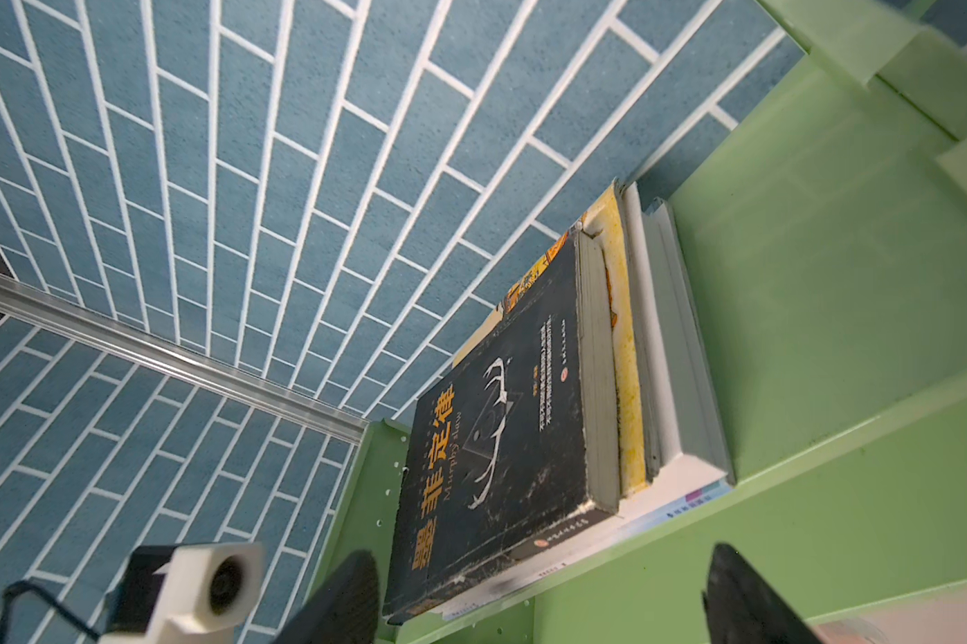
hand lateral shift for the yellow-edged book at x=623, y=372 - Right: 0.042 metres.
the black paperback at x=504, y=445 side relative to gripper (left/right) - Left.
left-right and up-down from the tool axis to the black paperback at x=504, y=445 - Left: 0.013 metres, then down: 0.076 metres.
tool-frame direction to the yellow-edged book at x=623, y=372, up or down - Down.
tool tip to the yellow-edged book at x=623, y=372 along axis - 0.116 metres.
